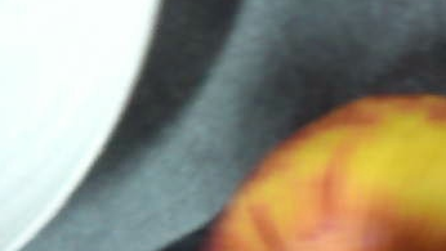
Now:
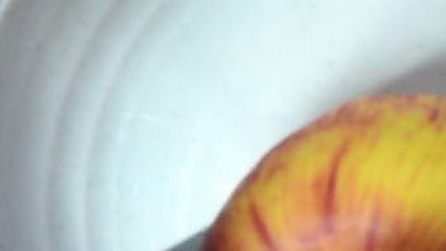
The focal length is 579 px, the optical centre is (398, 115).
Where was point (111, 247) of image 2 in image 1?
out of view
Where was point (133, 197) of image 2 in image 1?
out of view
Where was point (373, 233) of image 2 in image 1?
moved
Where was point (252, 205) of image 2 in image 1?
moved
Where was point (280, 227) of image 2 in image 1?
moved
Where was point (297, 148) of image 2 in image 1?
moved
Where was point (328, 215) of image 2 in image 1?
moved
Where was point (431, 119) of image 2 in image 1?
moved
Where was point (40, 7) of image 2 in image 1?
out of view
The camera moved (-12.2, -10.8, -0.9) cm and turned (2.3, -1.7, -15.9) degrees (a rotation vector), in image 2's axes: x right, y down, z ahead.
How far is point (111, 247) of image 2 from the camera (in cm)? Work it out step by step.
In image 1: out of view, so can't triangulate
Depth ~ 13.9 cm
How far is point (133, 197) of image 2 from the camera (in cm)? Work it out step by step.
In image 1: out of view, so can't triangulate
Depth ~ 13.8 cm
